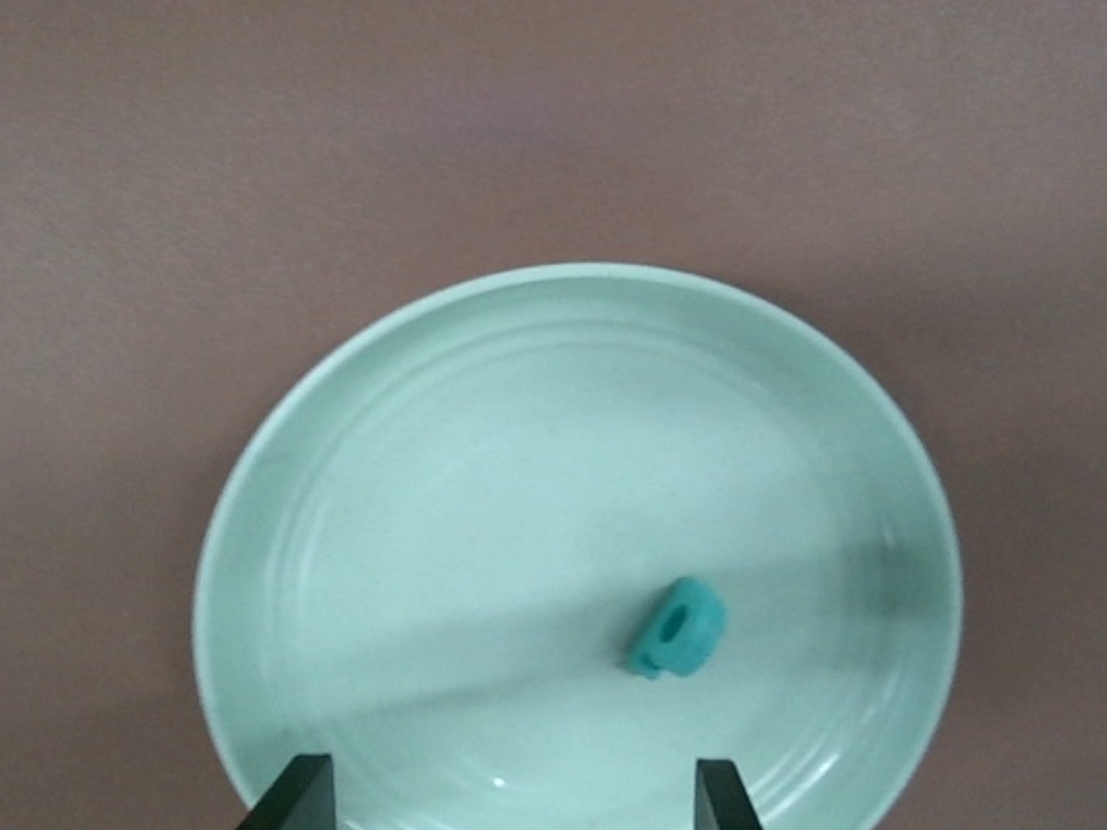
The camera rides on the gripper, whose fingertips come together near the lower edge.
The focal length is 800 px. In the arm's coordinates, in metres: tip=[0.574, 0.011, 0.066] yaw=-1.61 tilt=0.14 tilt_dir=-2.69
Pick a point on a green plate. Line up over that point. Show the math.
Green plate: at (423, 518)
Where the gripper would land: (515, 652)
Offset right in the image ≈ -0.024 m
Offset up in the image ≈ 0.041 m
Image right, in the arm's axes = (cos(yaw), sin(yaw)) = (cos(-1.61), sin(-1.61)) = (-0.039, -0.999)
Image up, in the arm's axes = (-sin(yaw), cos(yaw)) = (0.999, -0.039)
Move = offset right · image right + offset up · image up = -0.024 · (-0.039, -0.999) + 0.041 · (0.999, -0.039) = (0.042, 0.022) m
New position = tip + move = (0.574, 0.011) + (0.042, 0.022) = (0.616, 0.033) m
Length of the move = √(0.042² + 0.022²) = 0.047 m
Lined up before the move (within 0.02 m)? 0.047 ≥ 0.02, so no
